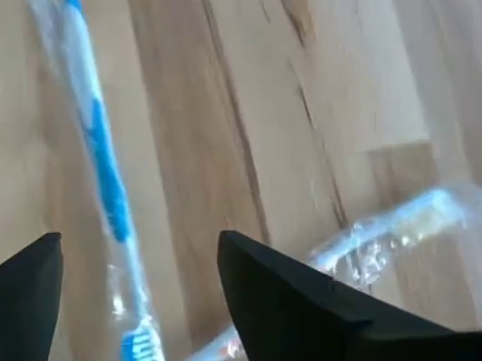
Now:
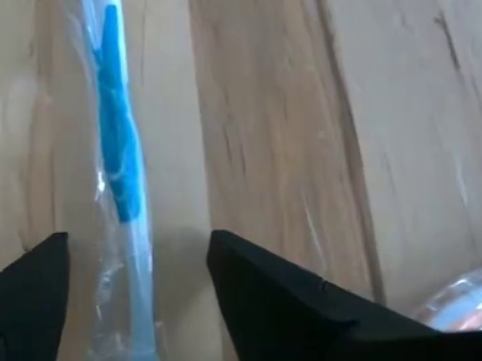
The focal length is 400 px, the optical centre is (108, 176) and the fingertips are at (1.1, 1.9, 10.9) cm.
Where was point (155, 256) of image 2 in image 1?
[143, 263]
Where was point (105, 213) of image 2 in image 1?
[107, 238]
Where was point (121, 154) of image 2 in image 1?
[114, 201]
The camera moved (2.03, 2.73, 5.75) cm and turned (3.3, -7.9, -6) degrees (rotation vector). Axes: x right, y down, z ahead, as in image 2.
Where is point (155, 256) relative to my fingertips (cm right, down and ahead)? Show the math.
Same point in image 1: (143, 263)
Lens distortion: small
Without the rotation = (143, 263) rotated by (-3.3, 7.9, 6) degrees = (190, 296)
Shift in y = 296 - 256 = 40 px
Pixels from centre = 296 - 176 = 120 px
Depth = (focal length * move down - pixels from centre * move ahead) / shift = (400 * 2.73 - 120 * 5.75) / 40 = (1092 - 690) / 40 = 402 / 40 = 10.1 cm
Right of the camera = (x - centre x) * depth / focal length = (155 - 108) * 10.1 / 400 = 1.2 cm
Down from the camera = (y - centre y) * depth / focal length = (256 - 176) * 10.1 / 400 = 2.0 cm
Offset = (right, down, depth) - fingertips = (1.2, 2.0, 10.1) - (1.1, 1.9, 10.9) = (0.1, 0.1, -0.8) cm
Between the fingers? yes
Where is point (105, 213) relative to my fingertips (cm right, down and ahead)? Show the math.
Same point in image 1: (107, 238)
Lens distortion: small
Without the rotation = (107, 238) rotated by (-3.3, 7.9, 6) degrees = (155, 265)
Shift in y = 265 - 213 = 52 px
Pixels from centre = 265 - 176 = 89 px
Depth = (focal length * move down - pixels from centre * move ahead) / shift = (400 * 2.73 - 89 * 5.75) / 52 = (1092 - 511.75) / 52 = 580.25 / 52 = 11.2 cm
Right of the camera = (x - centre x) * depth / focal length = (105 - 108) * 11.2 / 400 = -0.1 cm
Down from the camera = (y - centre y) * depth / focal length = (213 - 176) * 11.2 / 400 = 1.0 cm
Offset = (right, down, depth) - fingertips = (-0.1, 1.0, 11.2) - (1.1, 1.9, 10.9) = (-1.2, -0.9, 0.3) cm
Between the fingers? yes
